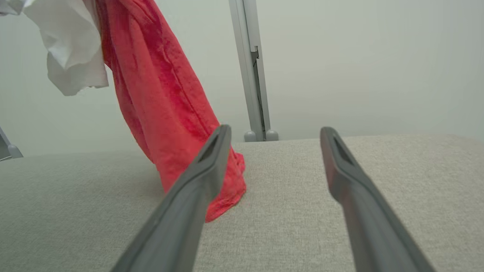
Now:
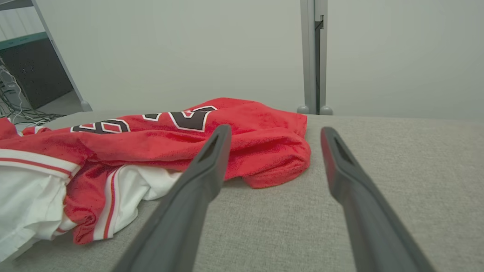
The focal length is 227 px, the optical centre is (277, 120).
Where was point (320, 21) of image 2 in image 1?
[256, 51]
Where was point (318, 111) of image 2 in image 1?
[264, 136]
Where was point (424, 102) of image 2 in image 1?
[357, 118]
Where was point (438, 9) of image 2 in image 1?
[356, 37]
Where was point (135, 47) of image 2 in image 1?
hidden
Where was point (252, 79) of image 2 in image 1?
hidden
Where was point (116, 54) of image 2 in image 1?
[44, 92]
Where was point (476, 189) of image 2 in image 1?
hidden
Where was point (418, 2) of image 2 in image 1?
[338, 32]
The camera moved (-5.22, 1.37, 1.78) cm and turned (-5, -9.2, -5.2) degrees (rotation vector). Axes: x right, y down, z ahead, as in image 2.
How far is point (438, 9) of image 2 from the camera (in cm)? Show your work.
In image 1: (356, 37)
Lens distortion: too large to triangulate
Depth by eye ≈ 49.8 cm
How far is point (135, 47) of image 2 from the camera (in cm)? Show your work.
In image 1: hidden, so can't triangulate
Depth by eye ≈ 75.7 cm
